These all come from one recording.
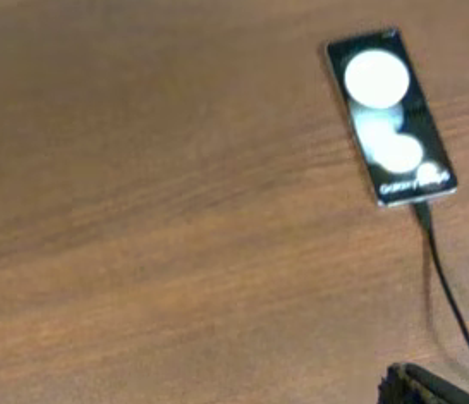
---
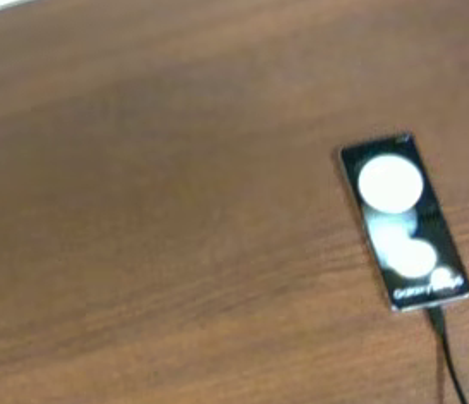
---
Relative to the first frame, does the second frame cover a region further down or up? Up
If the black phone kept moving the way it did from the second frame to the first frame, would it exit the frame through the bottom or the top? The top
